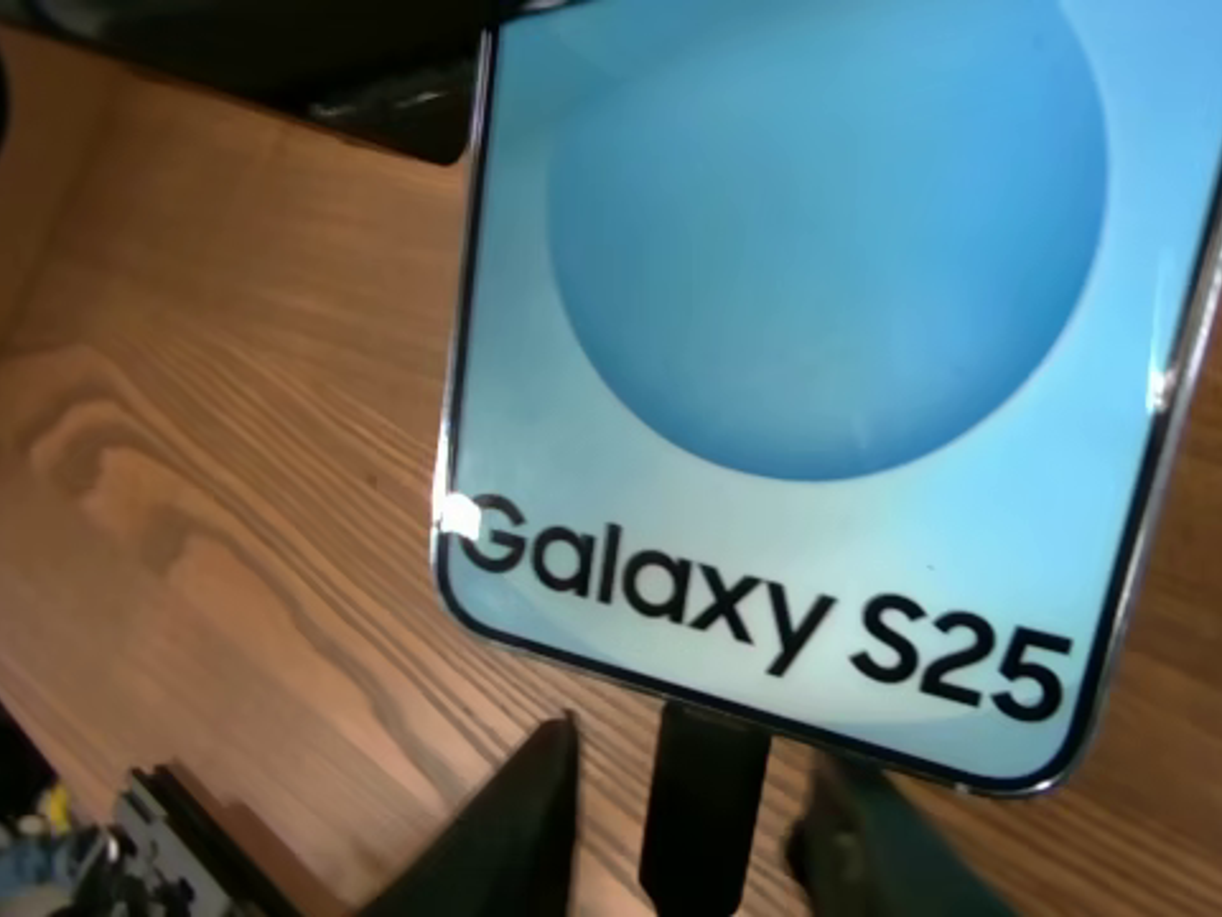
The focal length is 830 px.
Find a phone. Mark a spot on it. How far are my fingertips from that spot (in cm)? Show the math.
Where the fingertips would meet: pixel (693, 759), depth ≈ 9.5 cm
Phone: pixel (859, 215), depth ≈ 7.6 cm
Ahead = object depth − fingertip depth = 7.6 − 9.5 = -1.9 cm
Right of the fingertips ≈ 1.5 cm
Down from the fingertips ≈ -5.7 cm
Total distance = √(ahead² + right² + down²) = √((-1.9)² + 1.5² + (-5.7)²) = 6.2 cm
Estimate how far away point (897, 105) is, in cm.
7.4
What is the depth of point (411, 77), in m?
0.093
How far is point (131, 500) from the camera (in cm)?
53.3
